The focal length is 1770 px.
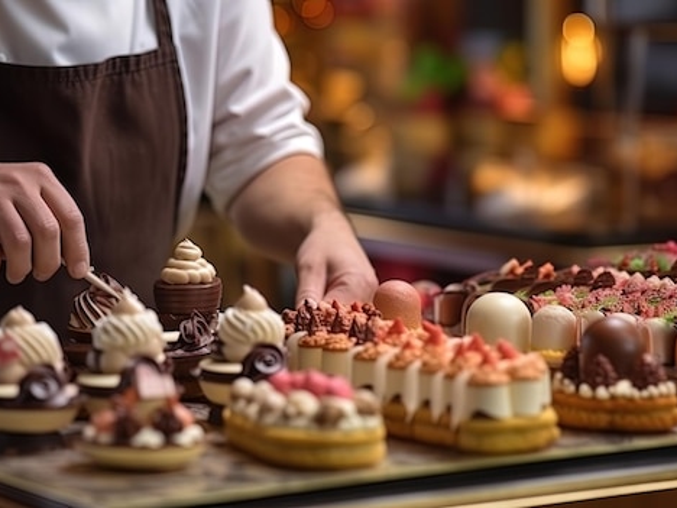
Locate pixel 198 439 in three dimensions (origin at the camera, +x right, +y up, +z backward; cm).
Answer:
(-14, -19, -180)

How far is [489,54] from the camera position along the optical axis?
696 cm

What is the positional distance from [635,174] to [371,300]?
10.4 ft

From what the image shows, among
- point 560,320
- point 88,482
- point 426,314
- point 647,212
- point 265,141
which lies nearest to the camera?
point 88,482

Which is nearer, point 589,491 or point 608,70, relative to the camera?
point 589,491

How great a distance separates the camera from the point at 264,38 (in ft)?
11.2

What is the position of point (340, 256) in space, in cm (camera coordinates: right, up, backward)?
(0, 0, -287)

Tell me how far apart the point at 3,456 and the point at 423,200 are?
471 centimetres

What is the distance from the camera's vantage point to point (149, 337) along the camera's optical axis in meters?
1.98

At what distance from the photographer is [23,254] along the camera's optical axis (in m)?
2.22

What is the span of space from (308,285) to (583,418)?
0.81m

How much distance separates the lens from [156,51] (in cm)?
312

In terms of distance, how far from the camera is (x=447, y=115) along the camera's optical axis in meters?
6.94

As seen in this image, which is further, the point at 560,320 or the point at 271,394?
the point at 560,320

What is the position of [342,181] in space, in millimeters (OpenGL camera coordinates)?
(14, 280, -6849)

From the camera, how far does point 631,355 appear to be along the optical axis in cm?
206

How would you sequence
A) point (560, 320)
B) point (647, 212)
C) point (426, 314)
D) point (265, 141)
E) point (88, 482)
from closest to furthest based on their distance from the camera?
point (88, 482), point (560, 320), point (426, 314), point (265, 141), point (647, 212)

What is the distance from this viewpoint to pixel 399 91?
23.3 feet

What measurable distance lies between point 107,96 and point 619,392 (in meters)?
1.29

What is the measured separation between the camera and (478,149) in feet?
21.8

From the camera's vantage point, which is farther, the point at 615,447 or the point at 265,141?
the point at 265,141

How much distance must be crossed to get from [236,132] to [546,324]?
1254mm

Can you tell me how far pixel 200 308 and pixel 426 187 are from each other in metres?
4.25
